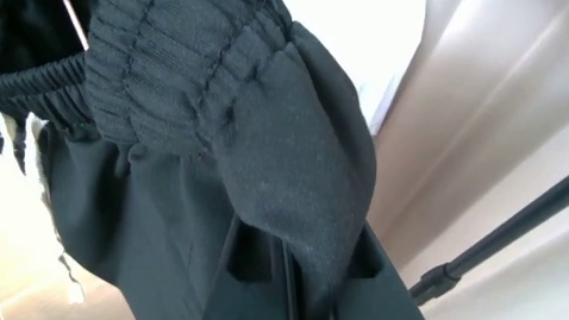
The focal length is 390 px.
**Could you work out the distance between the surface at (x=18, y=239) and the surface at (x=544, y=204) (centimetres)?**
Close to 133.5 centimetres.

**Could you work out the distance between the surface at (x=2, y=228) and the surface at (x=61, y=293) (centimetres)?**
Close to 29.6 centimetres.

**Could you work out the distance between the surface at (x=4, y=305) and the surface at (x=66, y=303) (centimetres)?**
Close to 16.3 centimetres.

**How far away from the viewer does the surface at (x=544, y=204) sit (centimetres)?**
Roughly 34.5 centimetres.

